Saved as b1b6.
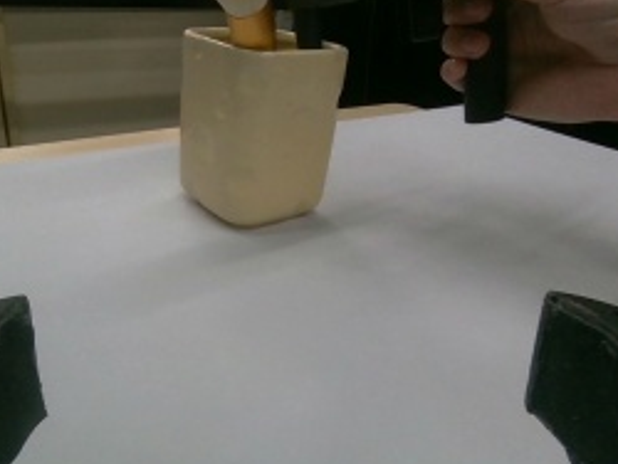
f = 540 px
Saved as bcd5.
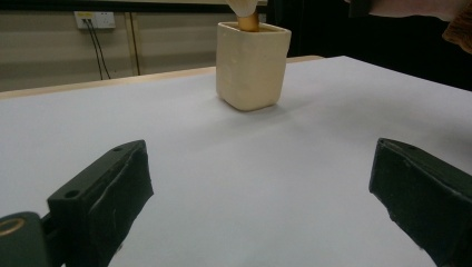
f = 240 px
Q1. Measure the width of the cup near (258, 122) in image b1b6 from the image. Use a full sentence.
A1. For the cup near (258, 122) in image b1b6, the width is 0.098 m.

